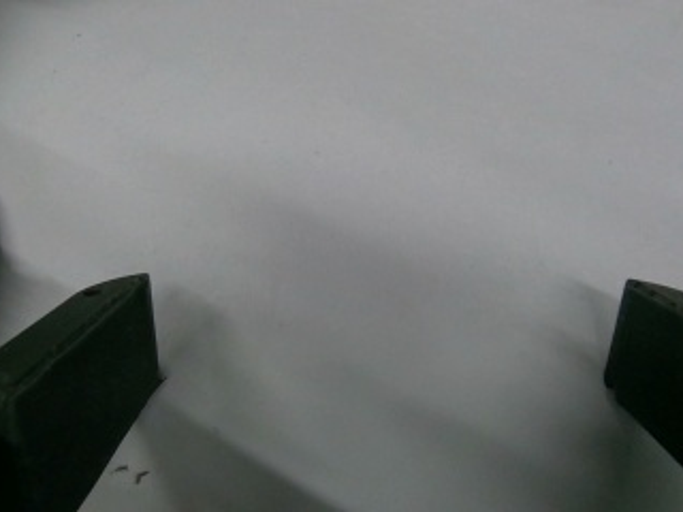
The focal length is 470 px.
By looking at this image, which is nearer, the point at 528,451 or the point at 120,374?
the point at 120,374

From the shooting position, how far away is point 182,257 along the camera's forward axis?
0.11 m

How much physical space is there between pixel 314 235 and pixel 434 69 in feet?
0.22

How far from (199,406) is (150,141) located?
73 mm

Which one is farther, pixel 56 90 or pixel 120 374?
pixel 56 90

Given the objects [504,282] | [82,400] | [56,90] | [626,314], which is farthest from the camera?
[56,90]

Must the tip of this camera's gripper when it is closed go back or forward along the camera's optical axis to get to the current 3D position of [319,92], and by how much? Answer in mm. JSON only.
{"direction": "forward", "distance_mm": 23}

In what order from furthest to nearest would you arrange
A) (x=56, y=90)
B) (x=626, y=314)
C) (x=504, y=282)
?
(x=56, y=90)
(x=504, y=282)
(x=626, y=314)

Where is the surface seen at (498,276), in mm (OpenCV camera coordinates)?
(38, 5, 114)

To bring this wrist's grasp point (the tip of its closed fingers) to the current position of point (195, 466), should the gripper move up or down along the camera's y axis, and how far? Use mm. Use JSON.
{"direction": "down", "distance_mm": 37}

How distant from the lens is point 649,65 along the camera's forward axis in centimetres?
14.4

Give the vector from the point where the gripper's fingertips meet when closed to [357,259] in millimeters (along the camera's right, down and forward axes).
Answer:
(-3, -6, 1)

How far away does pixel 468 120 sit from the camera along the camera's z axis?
133 mm

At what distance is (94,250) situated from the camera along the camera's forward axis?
112mm

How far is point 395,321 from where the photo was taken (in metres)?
0.11

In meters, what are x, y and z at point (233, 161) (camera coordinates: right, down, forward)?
(-0.029, -0.026, 0.124)

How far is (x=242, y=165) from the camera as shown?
0.12 metres

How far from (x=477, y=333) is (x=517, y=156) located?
5.3 cm

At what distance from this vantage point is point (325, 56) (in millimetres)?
142

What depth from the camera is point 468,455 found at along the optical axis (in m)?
0.10

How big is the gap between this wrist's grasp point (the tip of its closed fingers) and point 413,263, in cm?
1.1

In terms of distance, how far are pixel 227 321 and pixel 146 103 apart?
71 millimetres

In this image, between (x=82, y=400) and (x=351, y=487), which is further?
(x=351, y=487)

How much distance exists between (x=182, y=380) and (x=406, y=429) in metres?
0.05

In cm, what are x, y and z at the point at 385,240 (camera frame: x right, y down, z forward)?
(1.1, -0.4, 11.6)

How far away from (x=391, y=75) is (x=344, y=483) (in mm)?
111

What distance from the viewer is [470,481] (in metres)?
0.10
